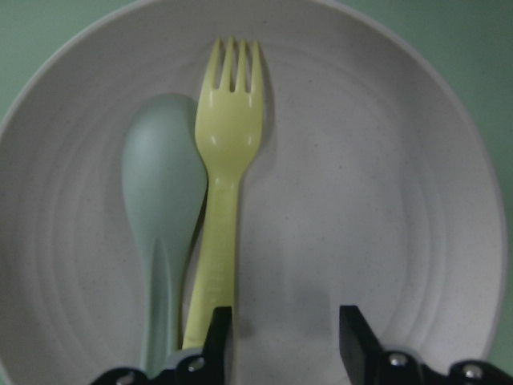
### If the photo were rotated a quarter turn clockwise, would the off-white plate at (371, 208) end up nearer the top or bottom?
Bottom.

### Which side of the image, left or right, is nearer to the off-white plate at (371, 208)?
Right.

